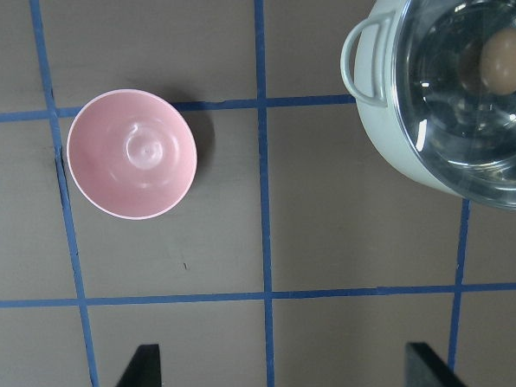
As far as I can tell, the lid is 38.4 cm from the camera.
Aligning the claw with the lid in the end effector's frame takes 18.9 cm right and 18.2 cm up.
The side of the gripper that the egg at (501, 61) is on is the right.
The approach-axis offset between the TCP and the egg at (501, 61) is 22.1 cm.
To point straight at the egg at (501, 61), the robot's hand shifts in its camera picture up.
